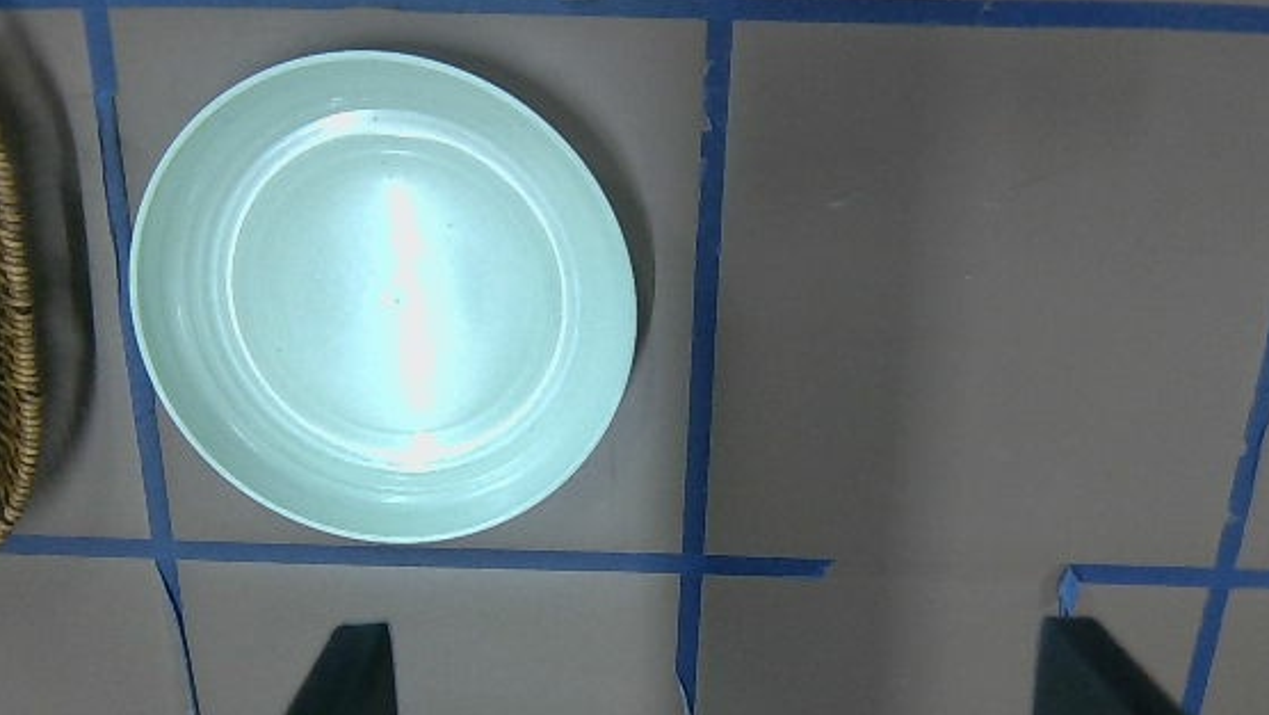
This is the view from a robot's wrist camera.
the plate seen at x=382, y=275 est. width: 197 mm.
the plate seen at x=382, y=275 distance from viewpoint: 432 mm.
